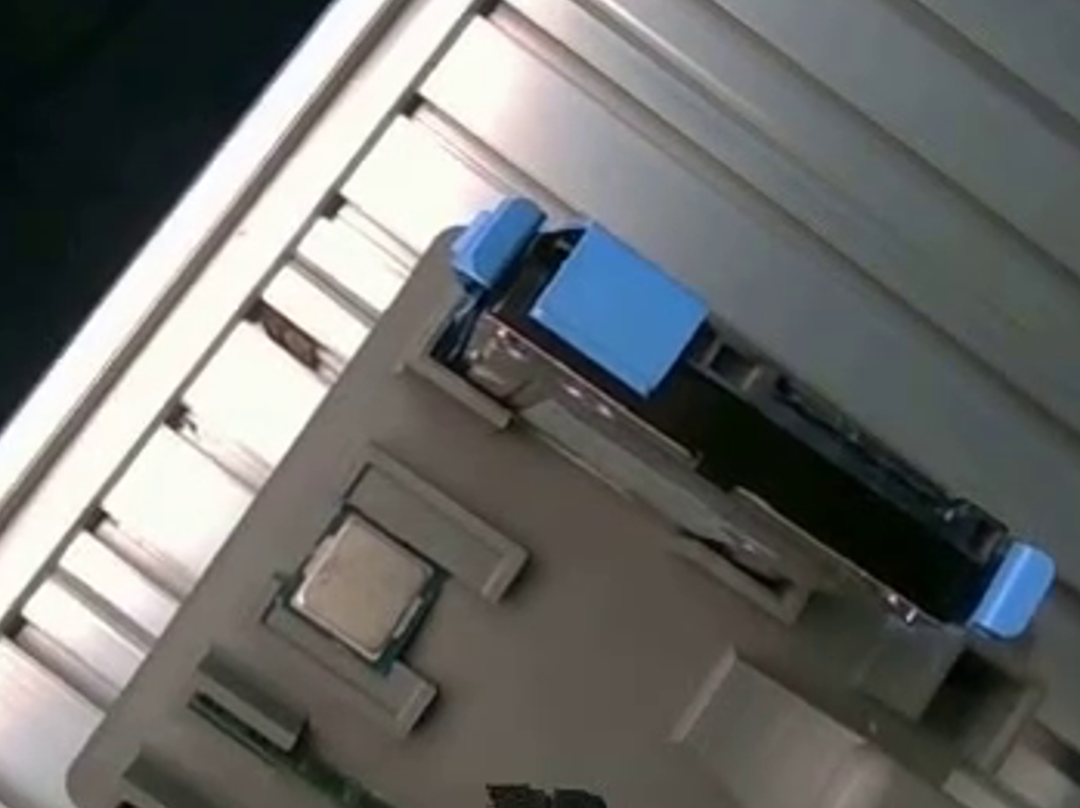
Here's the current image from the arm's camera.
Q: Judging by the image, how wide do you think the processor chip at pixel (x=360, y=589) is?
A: 1.4 inches.
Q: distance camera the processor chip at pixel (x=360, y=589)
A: 13.9 inches.
